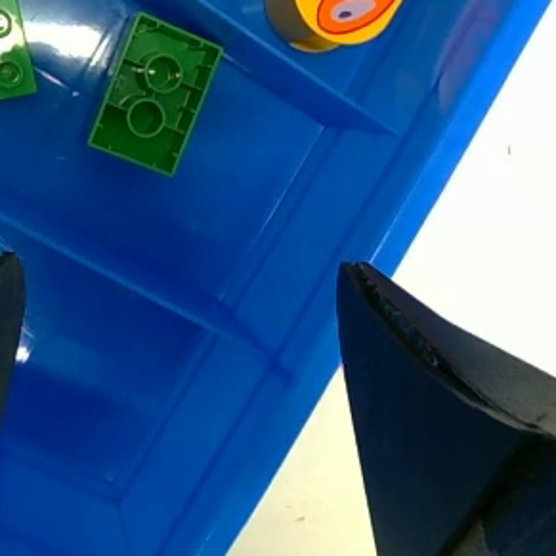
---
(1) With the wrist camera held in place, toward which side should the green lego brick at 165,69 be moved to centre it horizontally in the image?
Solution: Right
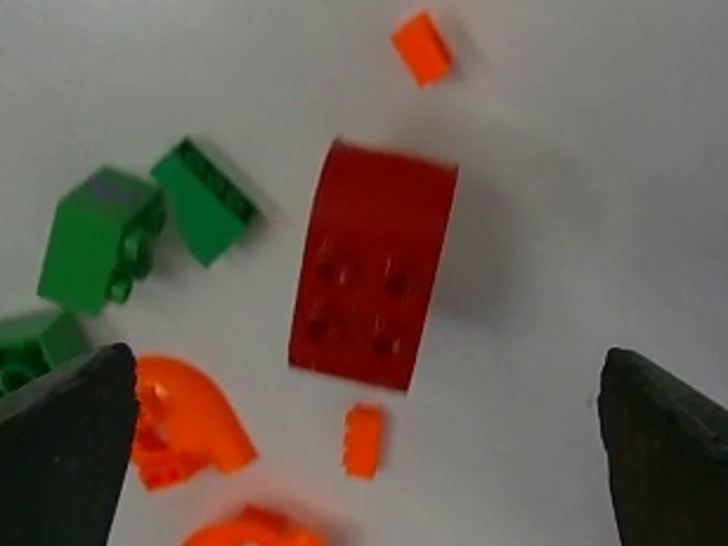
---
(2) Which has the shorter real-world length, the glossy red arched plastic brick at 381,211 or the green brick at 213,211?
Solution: The green brick
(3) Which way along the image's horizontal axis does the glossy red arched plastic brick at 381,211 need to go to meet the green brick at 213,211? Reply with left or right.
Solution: Left
